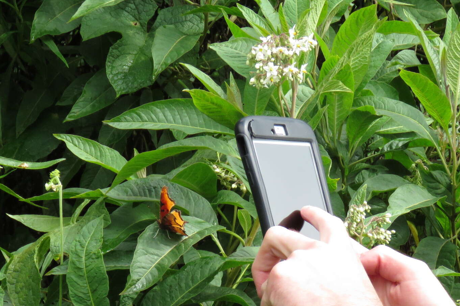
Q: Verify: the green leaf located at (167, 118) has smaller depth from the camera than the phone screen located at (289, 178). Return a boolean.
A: False
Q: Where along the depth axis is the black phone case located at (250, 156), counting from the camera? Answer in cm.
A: 86.3 centimetres
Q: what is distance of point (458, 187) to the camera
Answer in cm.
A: 108.6 centimetres
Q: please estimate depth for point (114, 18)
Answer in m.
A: 1.207 metres
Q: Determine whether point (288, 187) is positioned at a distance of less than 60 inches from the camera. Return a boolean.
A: True
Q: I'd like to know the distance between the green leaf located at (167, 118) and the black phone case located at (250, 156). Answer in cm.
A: 18.5 centimetres
